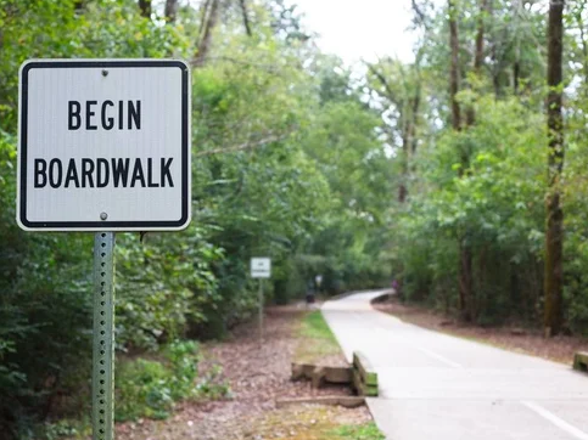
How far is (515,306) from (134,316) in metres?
23.6

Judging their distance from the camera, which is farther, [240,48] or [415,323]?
[415,323]

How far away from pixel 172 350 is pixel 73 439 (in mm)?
5827

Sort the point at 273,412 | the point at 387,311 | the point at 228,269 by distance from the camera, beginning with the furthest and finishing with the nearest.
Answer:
1. the point at 387,311
2. the point at 228,269
3. the point at 273,412

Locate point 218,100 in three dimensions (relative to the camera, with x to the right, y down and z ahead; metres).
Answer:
(-2.31, -3.67, 25.22)

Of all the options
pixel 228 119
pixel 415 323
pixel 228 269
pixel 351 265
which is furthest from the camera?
pixel 351 265

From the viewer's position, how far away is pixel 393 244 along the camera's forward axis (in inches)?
2105

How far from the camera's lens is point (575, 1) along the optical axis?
1576 cm

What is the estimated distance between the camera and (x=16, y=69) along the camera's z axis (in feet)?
33.8

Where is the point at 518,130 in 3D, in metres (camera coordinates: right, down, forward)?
(8.28, -3.31, 30.84)

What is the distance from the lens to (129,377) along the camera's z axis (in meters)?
14.2

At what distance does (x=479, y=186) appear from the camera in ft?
95.7

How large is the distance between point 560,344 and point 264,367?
857 centimetres

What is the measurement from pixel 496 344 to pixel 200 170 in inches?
445

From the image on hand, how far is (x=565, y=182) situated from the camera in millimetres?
18239

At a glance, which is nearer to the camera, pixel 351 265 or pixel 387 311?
pixel 387 311

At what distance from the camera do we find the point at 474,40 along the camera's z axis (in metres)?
37.0

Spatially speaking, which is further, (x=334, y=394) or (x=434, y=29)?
(x=434, y=29)

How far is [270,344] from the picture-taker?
80.9 feet

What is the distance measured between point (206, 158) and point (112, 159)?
16.2 metres

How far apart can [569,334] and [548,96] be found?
7194mm

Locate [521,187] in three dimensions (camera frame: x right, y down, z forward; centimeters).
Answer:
(682, -97, 2502)

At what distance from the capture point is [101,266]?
8.84 ft
